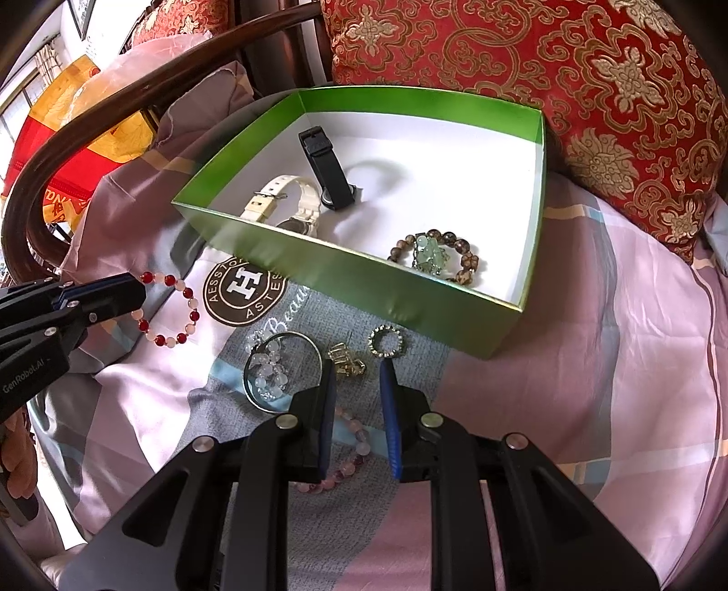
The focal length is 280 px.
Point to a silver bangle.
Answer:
(282, 371)

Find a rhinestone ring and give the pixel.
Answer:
[387, 343]

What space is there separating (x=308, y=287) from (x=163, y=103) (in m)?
0.262

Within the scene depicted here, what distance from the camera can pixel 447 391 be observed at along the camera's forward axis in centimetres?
15.7

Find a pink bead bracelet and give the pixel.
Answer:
(351,446)

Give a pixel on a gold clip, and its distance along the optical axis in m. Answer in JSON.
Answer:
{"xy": [348, 362], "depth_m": 0.176}

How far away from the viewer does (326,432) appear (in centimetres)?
7.9

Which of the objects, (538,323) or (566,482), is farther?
(538,323)

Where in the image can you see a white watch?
(291, 200)

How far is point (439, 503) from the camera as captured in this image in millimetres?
48

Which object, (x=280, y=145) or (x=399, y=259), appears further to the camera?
(x=280, y=145)

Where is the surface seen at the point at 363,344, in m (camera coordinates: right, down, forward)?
(0.002, 0.031, 0.184)

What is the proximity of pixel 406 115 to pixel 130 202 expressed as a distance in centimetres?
30.5

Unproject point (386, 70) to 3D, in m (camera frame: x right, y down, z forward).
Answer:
(0.027, -0.225, 0.210)

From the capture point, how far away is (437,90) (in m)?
0.202

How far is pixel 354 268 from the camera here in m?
0.142

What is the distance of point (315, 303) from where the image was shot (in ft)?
0.683

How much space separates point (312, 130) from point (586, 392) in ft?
0.953

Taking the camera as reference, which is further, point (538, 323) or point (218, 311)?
point (218, 311)

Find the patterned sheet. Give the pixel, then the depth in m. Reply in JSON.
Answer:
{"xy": [592, 387], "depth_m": 0.127}

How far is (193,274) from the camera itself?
249 millimetres

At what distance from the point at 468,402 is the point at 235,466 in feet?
0.439

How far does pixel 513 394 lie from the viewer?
0.473 feet
